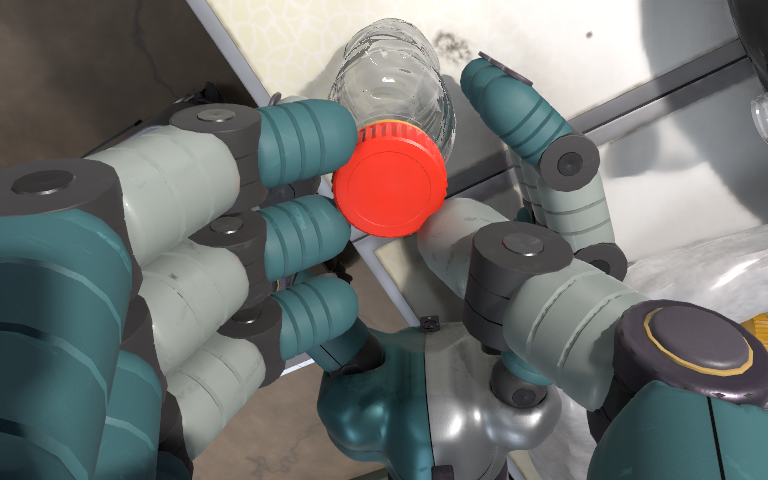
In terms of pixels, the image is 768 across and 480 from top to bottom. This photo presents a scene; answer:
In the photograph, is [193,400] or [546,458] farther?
[546,458]

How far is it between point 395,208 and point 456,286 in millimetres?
36

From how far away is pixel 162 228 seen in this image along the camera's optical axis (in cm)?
12.5

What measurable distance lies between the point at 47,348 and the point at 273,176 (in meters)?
0.094

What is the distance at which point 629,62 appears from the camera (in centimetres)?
33.3

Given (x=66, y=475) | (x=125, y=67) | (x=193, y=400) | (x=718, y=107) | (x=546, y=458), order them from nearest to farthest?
1. (x=66, y=475)
2. (x=193, y=400)
3. (x=718, y=107)
4. (x=546, y=458)
5. (x=125, y=67)

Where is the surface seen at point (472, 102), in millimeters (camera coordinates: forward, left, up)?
(262, -44, 68)

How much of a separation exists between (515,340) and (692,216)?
0.305 meters

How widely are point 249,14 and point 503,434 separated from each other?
0.936 feet

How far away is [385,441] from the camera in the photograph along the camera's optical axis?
30.7cm

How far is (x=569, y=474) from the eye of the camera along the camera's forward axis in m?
0.493

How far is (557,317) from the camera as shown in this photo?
0.469 feet

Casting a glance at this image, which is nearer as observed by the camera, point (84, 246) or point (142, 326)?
point (84, 246)

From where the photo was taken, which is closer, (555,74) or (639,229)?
(555,74)

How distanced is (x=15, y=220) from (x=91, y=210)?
0.045 feet

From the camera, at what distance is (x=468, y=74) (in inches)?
11.40

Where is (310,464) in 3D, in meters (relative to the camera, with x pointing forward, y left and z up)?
(1.658, 0.230, -0.704)

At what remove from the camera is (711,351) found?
4.68 inches

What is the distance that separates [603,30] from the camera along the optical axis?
32.4 centimetres

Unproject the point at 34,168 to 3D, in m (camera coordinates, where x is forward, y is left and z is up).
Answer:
(0.116, 0.077, 0.016)

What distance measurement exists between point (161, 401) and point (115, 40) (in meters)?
1.070

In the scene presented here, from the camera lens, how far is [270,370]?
7.66 inches

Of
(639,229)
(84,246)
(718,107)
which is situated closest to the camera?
(84,246)
